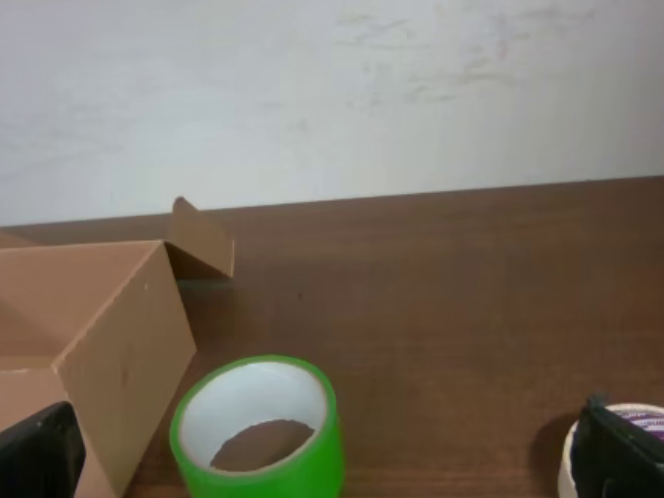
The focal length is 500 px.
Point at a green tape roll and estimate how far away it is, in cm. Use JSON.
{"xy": [268, 387], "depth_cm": 30.5}
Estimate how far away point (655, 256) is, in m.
0.434
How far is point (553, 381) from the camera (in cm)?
32.3
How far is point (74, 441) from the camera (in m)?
0.093
